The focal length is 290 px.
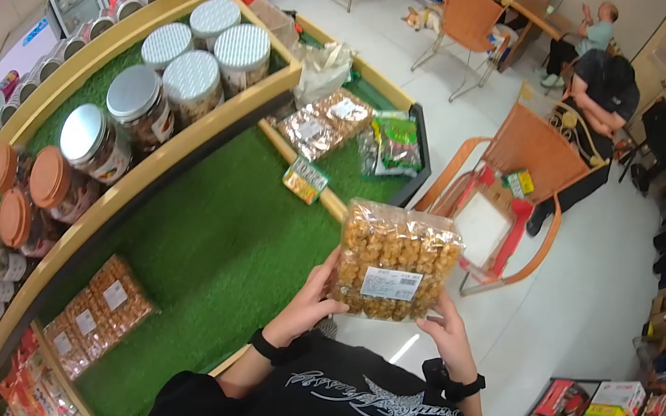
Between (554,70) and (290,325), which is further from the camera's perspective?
(554,70)

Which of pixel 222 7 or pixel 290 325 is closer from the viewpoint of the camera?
pixel 290 325

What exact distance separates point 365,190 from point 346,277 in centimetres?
59.7

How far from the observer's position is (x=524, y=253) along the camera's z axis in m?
1.649

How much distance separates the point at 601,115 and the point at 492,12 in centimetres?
97.4

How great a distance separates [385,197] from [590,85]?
1652mm

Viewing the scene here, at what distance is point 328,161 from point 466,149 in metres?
0.527

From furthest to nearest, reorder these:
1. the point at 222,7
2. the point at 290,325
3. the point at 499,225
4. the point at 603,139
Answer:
the point at 603,139
the point at 499,225
the point at 222,7
the point at 290,325

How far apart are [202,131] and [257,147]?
0.442 meters

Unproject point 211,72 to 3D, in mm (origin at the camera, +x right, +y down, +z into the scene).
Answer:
(-197, -208, 390)

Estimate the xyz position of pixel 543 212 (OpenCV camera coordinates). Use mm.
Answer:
(1358, 61, 1515)

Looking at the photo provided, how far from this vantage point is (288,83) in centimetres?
49.2

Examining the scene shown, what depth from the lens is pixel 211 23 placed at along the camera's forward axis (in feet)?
1.328

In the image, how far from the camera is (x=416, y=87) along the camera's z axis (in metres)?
1.975

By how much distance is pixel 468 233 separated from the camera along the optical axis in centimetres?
111.8

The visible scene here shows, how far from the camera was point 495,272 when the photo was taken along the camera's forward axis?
3.183 ft

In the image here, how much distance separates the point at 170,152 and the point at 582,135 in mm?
1231

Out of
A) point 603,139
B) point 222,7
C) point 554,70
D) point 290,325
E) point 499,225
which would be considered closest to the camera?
point 290,325

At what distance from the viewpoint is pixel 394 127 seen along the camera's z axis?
37.69 inches

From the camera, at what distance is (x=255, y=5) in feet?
3.372

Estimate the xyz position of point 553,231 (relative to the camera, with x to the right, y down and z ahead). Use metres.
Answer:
(0.878, 0.118, 0.904)

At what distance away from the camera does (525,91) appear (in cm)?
81.4
